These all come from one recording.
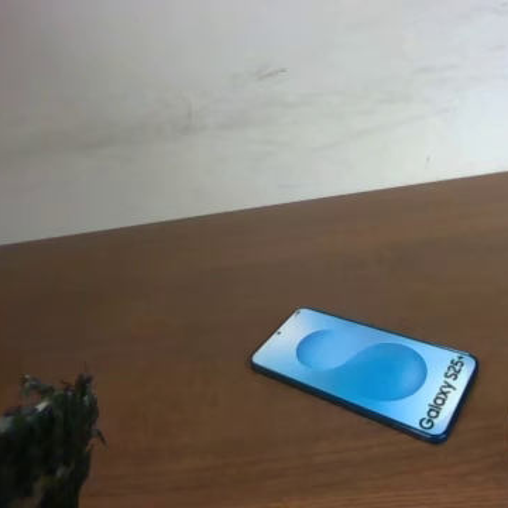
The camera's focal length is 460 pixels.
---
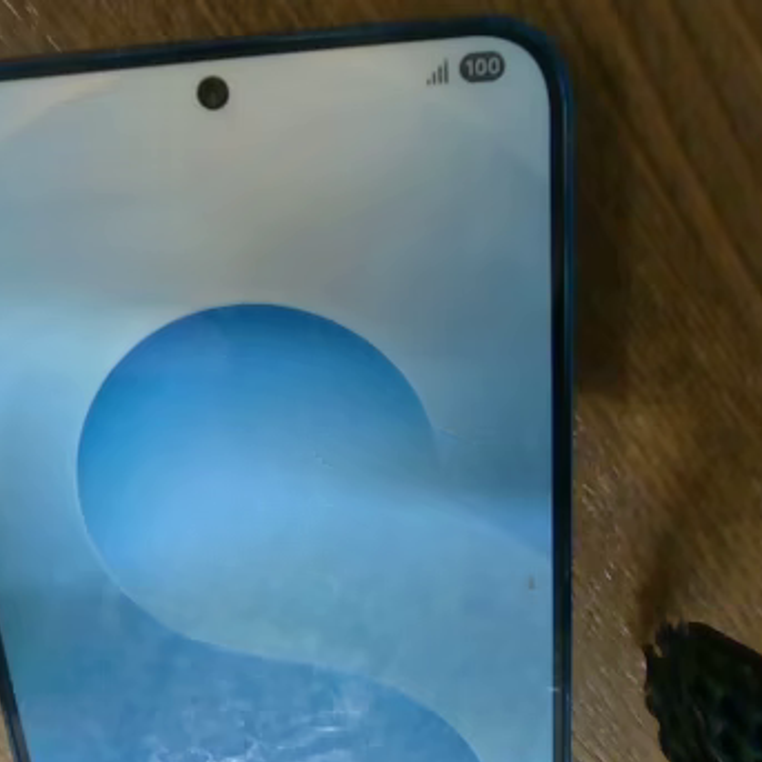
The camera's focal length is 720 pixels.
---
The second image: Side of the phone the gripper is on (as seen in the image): right
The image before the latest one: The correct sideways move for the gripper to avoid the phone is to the left.
